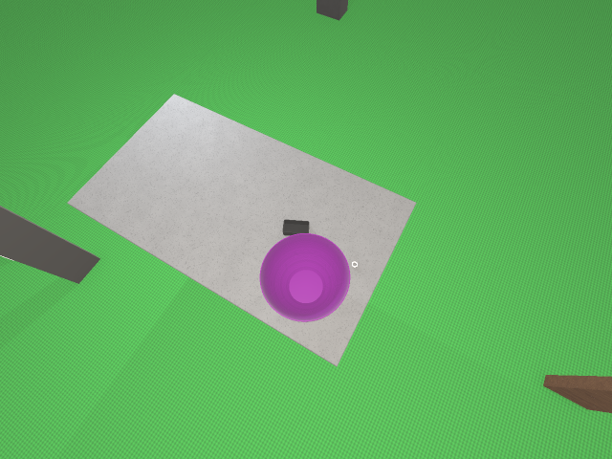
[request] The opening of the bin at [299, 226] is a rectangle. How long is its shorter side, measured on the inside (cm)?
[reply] 4.5cm
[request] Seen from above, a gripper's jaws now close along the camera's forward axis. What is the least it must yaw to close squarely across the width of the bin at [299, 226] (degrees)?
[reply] 5°
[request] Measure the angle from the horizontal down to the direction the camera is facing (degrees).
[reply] 66°
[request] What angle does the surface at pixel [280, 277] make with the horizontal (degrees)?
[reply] 49°
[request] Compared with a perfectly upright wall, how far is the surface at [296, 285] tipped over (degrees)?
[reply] 90°
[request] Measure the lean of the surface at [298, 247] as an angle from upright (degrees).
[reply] 25°
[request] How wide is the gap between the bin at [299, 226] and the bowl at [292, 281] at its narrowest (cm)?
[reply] 7.6cm
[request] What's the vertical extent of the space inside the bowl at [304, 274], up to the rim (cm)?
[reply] 13.6cm
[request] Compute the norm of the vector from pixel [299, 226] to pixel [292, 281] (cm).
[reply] 20.4cm
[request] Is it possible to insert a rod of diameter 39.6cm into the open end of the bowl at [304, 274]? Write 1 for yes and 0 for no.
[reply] 0
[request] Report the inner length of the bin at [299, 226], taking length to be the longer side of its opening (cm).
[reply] 8.6cm
